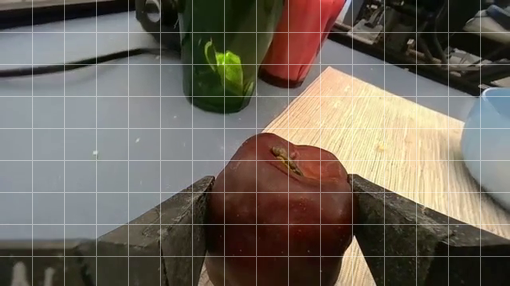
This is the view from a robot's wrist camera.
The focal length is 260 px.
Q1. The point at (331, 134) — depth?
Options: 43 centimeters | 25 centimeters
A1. 25 centimeters

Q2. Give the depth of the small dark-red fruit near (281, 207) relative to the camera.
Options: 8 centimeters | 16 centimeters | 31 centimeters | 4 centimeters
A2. 8 centimeters

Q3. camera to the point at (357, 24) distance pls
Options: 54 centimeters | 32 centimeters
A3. 54 centimeters

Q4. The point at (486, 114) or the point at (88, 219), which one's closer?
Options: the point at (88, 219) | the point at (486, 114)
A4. the point at (88, 219)

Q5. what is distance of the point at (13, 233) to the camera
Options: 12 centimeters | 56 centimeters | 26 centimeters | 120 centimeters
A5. 12 centimeters

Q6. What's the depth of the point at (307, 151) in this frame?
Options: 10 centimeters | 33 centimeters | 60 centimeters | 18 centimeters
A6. 10 centimeters

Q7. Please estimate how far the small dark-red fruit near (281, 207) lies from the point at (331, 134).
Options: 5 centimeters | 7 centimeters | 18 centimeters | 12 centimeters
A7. 18 centimeters

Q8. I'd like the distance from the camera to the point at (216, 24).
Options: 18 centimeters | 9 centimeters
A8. 18 centimeters

